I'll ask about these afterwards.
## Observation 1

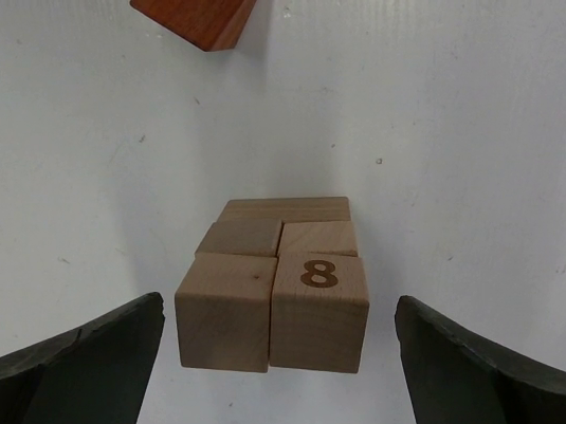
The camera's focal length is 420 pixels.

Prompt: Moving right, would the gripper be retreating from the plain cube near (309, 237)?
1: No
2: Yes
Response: 1

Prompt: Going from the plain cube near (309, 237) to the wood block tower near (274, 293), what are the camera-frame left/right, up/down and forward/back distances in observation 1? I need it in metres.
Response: left 0.012 metres / down 0.019 metres / back 0.036 metres

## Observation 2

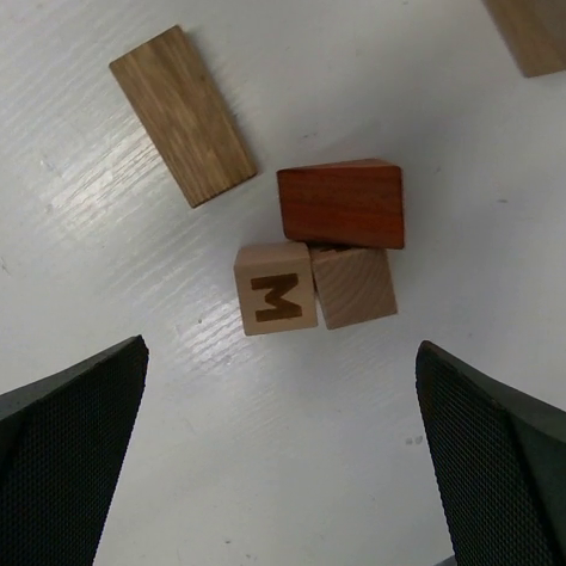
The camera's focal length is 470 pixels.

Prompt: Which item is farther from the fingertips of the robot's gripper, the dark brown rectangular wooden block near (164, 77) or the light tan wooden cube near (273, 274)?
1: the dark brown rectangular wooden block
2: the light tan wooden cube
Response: 1

